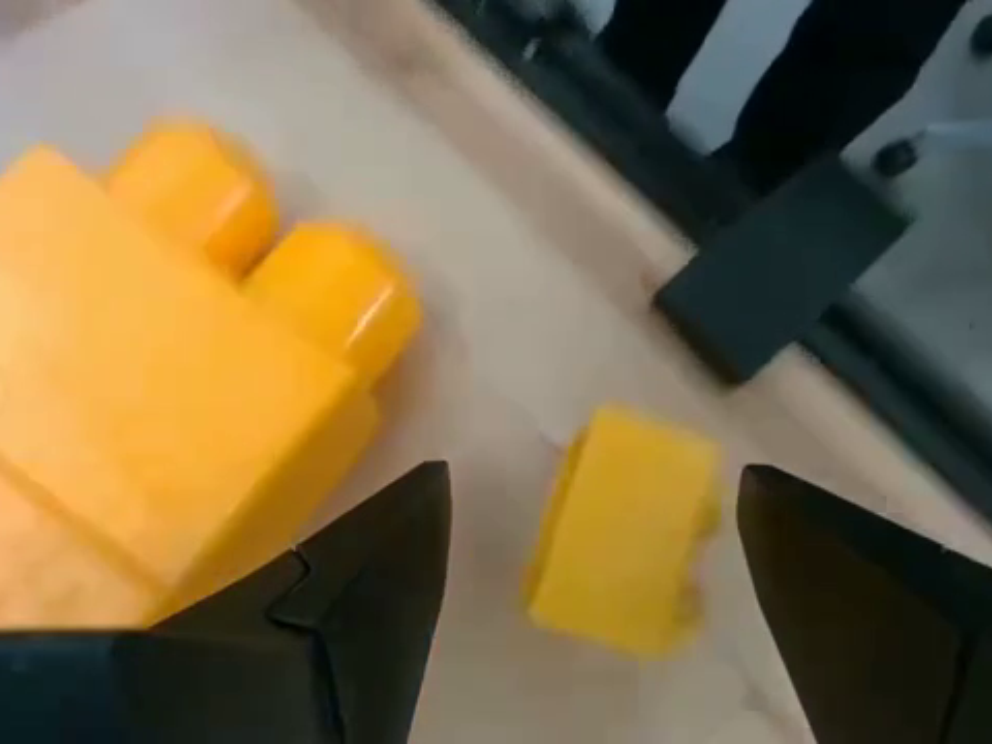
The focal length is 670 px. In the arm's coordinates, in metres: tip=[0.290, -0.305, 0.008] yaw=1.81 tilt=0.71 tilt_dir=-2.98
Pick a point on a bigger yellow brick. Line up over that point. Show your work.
Bigger yellow brick: at (106, 362)
Spot straight below the gripper: (605, 495)
Offset right in the picture ≈ -0.074 m
Offset up in the picture ≈ 0.016 m
Picture right, in the arm's axes = (cos(yaw), sin(yaw)) = (cos(1.81), sin(1.81)) = (-0.237, 0.972)
Picture up, in the arm's axes = (-sin(yaw), cos(yaw)) = (-0.972, -0.237)
Move = offset right × picture right + offset up × picture up = -0.074 × (-0.237, 0.972) + 0.016 × (-0.972, -0.237) = (0.002, -0.076) m
New position = tip + move = (0.290, -0.305) + (0.002, -0.076) = (0.292, -0.381) m
Distance to move = √(0.002² + (-0.076)²) = 0.076 m
Lined up to begin with (within 0.02 m)? 0.076 ≥ 0.02, so no
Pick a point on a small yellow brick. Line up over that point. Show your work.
Small yellow brick: at (623, 528)
Spot straight below the gripper: (605, 495)
Offset right in the picture ≈ 0.000 m
Offset up in the picture ≈ -0.007 m
Picture right, in the arm's axes = (cos(yaw), sin(yaw)) = (cos(1.81), sin(1.81)) = (-0.237, 0.972)
Picture up, in the arm's axes = (-sin(yaw), cos(yaw)) = (-0.972, -0.237)
Move = offset right × picture right + offset up × picture up = 0.000 × (-0.237, 0.972) + (-0.007) × (-0.972, -0.237) = (0.007, 0.002) m
New position = tip + move = (0.290, -0.305) + (0.007, 0.002) = (0.297, -0.303) m
Distance to move = √(0.007² + 0.002²) = 0.007 m
Lined up to begin with (within 0.02 m)? 0.007 < 0.02, so yes
